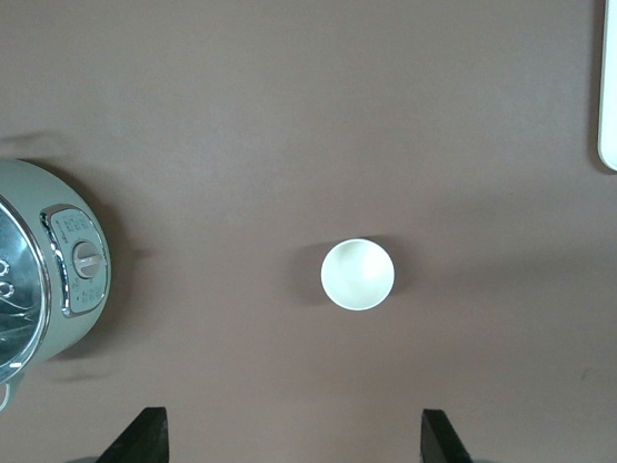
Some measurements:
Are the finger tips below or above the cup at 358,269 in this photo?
Below
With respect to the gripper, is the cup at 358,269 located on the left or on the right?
Right
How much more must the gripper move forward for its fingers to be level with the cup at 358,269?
0.375 metres
